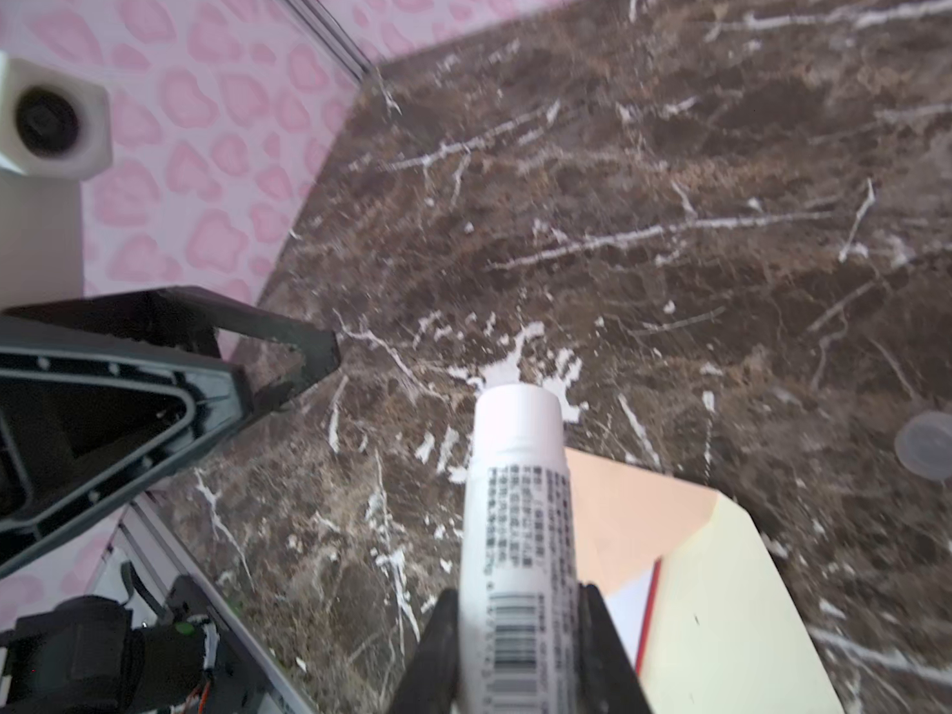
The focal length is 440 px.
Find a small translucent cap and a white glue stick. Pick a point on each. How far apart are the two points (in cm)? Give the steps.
Small translucent cap: pixel (936, 444), depth ≈ 21.4 cm
White glue stick: pixel (515, 496), depth ≈ 9.2 cm
Difference across the image ≈ 20.9 cm
Depth difference = 21.4 − 9.2 = 12.2 cm
Distance = √(difference across the image² + depth difference²) = √(20.9² + 12.2²) = 24.2 cm
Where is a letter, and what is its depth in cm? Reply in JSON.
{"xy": [625, 609], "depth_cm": 25.8}
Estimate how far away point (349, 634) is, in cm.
35.1
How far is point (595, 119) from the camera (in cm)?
41.7
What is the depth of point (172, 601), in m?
0.468
